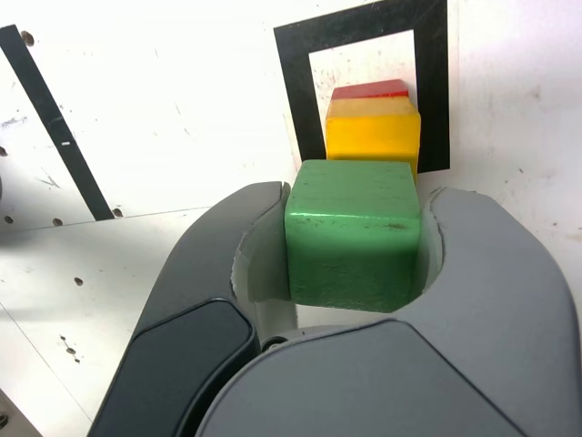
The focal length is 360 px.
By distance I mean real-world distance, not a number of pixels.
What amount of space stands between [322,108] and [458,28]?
0.088 metres

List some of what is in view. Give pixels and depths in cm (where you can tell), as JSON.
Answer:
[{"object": "green cube", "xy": [355, 232]}, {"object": "red cube", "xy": [368, 90], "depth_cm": 19.5}, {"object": "yellow cube", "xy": [372, 137], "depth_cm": 15.4}]

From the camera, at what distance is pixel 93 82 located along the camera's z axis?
24.6 cm

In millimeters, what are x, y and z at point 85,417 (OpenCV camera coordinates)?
(-278, 271, 481)

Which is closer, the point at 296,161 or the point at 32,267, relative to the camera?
the point at 296,161

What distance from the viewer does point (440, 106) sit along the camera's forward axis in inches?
8.59

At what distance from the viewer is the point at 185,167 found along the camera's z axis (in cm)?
26.8

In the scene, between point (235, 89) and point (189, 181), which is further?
point (189, 181)

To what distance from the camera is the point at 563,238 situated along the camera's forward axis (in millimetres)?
247

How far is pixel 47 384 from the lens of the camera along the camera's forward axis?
45.3 cm

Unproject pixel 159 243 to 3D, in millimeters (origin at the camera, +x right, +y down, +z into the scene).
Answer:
(-112, 21, 308)

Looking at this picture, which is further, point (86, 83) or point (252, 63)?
point (86, 83)

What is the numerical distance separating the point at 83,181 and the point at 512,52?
1.032ft

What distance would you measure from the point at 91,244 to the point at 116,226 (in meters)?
0.039

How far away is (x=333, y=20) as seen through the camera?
0.205 metres

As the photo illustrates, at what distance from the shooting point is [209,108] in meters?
0.242

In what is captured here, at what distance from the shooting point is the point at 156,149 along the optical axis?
0.264 m

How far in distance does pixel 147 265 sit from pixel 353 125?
0.802ft
